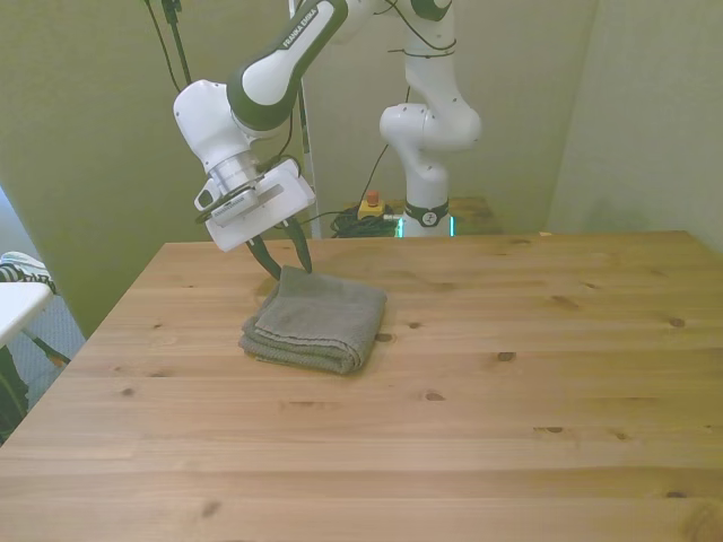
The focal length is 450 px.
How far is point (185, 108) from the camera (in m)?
0.689
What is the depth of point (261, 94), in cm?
62.8
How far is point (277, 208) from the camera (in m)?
0.732
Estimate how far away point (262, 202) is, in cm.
73.6
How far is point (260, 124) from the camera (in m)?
0.654
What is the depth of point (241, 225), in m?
0.761
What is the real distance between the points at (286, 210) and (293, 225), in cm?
2.8
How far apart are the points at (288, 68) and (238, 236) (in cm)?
28.5
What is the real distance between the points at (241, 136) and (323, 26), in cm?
21.1
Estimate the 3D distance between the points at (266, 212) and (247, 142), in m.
0.118
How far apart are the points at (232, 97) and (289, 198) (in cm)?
16.9
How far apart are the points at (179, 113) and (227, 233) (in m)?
0.203
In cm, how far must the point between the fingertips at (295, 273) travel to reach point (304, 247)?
5.4
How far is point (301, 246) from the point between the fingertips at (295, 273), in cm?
5.9
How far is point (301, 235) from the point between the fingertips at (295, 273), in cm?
7.2
